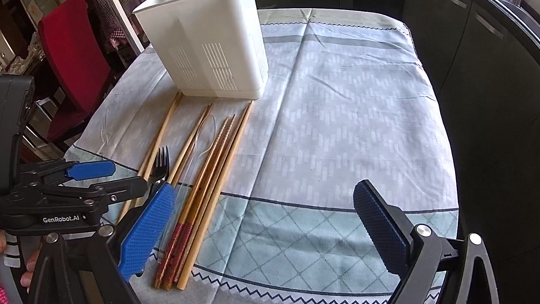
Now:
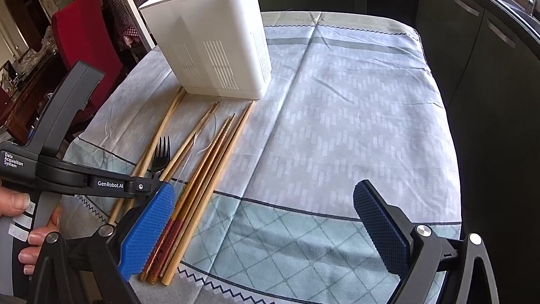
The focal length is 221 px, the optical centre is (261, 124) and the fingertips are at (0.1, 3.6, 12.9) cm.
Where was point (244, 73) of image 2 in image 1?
[243, 74]
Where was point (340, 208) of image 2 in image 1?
[345, 201]
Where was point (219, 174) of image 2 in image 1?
[224, 175]
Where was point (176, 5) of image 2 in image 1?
[173, 9]
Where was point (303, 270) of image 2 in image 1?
[315, 262]
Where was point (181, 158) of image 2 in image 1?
[184, 162]
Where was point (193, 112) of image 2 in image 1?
[191, 114]
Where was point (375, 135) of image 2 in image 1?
[373, 130]
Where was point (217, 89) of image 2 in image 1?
[215, 90]
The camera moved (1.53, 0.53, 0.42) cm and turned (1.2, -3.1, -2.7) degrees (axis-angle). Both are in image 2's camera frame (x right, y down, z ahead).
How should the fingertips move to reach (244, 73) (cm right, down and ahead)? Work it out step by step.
Match in image 1: (243, 74)
Lens distortion: small
Without the rotation = (243, 74) rotated by (-1.2, 3.1, 2.7) degrees = (257, 78)
Disparity in x = 257 - 244 = 13 px
Pixels from centre = 257 - 261 = -4 px
Depth = (focal length * move right - pixels from centre * move ahead) / disparity = (221 * 1.53 - (-4) * 0.42) / 13 = (338.13 - (-1.68)) / 13 = 339.81 / 13 = 26.1 cm
Right of the camera ~ -2.0 cm
Down from the camera ~ -6.2 cm
Offset = (right, down, depth) - fingertips = (-2.0, -6.2, 26.1) - (0.1, 3.6, 12.9) = (-2.1, -9.8, 13.2) cm
Is that point where the fingertips would close? no
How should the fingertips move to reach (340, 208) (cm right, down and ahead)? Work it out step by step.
Match in image 1: (345, 201)
Lens distortion: noticeable, but triangulation still works here
Without the rotation = (345, 201) rotated by (-1.2, 3.1, 2.7) degrees = (356, 212)
Disparity in x = 356 - 340 = 16 px
Pixels from centre = 356 - 261 = 95 px
Depth = (focal length * move right - pixels from centre * move ahead) / disparity = (221 * 1.53 - 95 * 0.42) / 16 = (338.13 - 39.9) / 16 = 298.23 / 16 = 18.6 cm
Right of the camera ~ 7.4 cm
Down from the camera ~ 7.9 cm
Offset = (right, down, depth) - fingertips = (7.4, 7.9, 18.6) - (0.1, 3.6, 12.9) = (7.3, 4.3, 5.7) cm
Is that point where the fingertips would close? no
